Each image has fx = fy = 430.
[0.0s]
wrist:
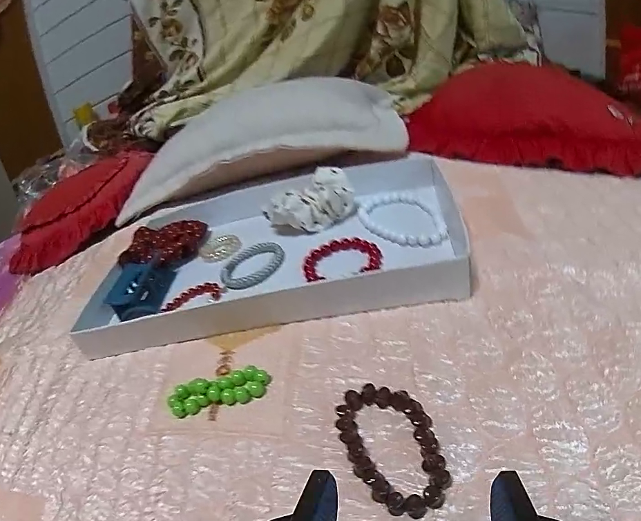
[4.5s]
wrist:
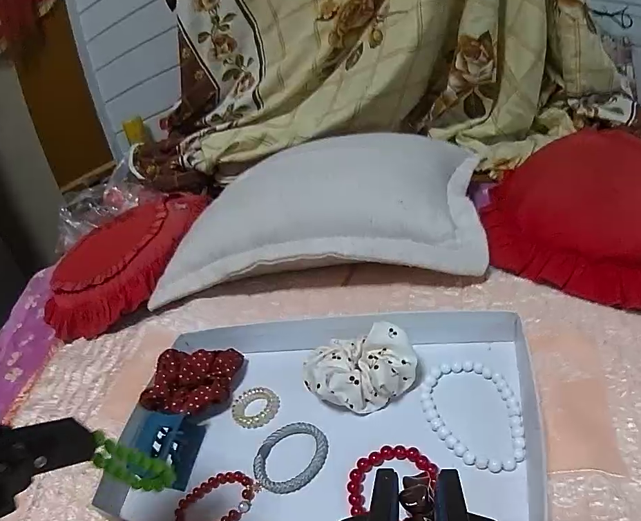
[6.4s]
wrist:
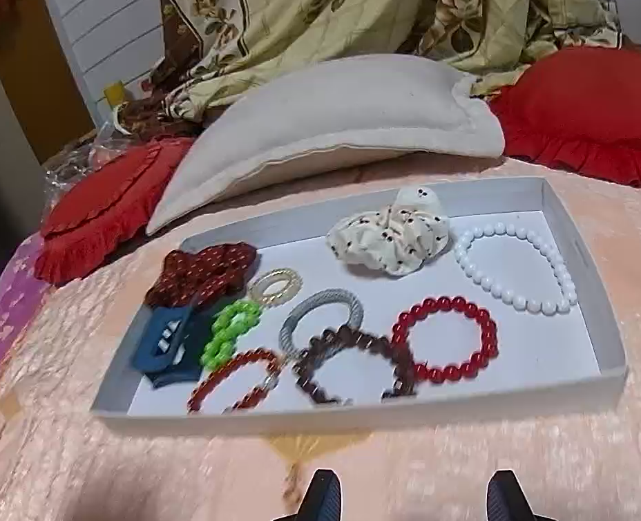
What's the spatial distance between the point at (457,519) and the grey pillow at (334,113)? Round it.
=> 39 cm
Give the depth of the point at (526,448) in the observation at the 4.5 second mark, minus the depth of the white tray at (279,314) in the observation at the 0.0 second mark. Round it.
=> -6 cm
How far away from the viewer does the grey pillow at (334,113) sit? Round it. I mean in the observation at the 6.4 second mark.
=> 44 cm
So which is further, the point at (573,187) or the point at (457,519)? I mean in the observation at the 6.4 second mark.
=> the point at (573,187)
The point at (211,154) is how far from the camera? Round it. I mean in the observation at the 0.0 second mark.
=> 56 cm
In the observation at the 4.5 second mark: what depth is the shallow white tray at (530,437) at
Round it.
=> 23 cm
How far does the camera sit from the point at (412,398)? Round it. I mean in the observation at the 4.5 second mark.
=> 31 cm
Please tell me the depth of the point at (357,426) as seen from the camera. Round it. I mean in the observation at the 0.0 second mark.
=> 21 cm
